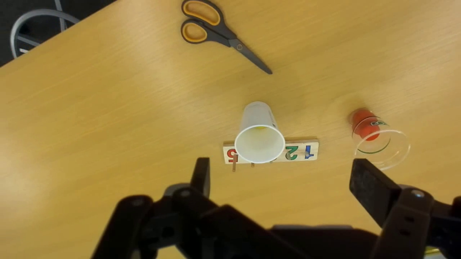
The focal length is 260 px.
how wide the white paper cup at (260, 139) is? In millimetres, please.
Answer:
Approximately 82 millimetres.
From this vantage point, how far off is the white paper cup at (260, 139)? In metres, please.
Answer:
Approximately 0.534 metres.
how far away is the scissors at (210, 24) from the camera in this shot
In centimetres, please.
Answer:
Approximately 45.3 centimetres.
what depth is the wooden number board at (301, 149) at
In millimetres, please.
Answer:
Approximately 600 millimetres.
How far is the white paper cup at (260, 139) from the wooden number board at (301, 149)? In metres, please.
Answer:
Approximately 0.123 metres.
